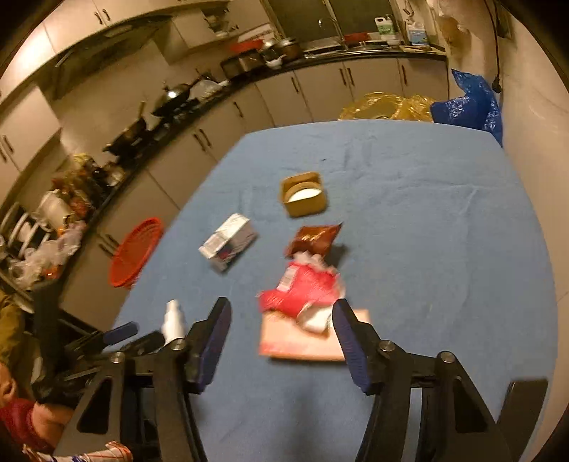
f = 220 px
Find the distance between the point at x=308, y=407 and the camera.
16.6 cm, roughly.
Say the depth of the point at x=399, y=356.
Its depth is about 6.7 cm.
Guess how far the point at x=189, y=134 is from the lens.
104.2 cm.
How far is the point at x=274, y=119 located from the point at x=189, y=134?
87.9 cm or so.
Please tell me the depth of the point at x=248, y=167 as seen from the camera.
Looks like 46.8 cm.
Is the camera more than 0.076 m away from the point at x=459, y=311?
Yes.
